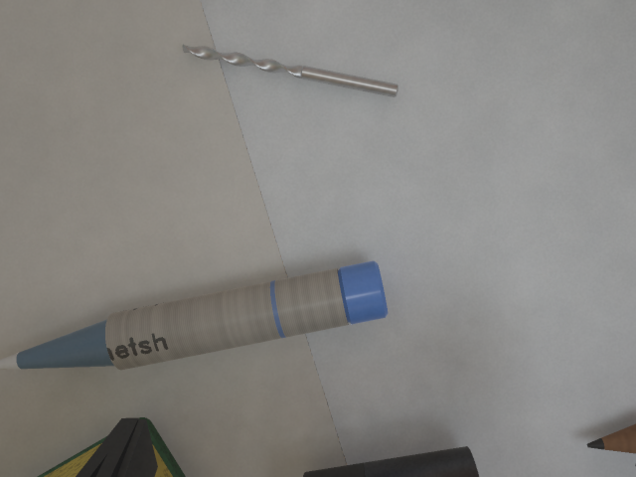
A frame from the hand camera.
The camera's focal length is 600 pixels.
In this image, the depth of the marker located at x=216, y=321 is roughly 16.9 cm.
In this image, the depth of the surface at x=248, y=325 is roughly 16.9 cm.
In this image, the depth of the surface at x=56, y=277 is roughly 18.8 cm.
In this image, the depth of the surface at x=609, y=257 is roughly 18.1 cm.
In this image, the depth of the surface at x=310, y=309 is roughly 16.8 cm.
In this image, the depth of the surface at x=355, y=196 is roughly 18.3 cm.
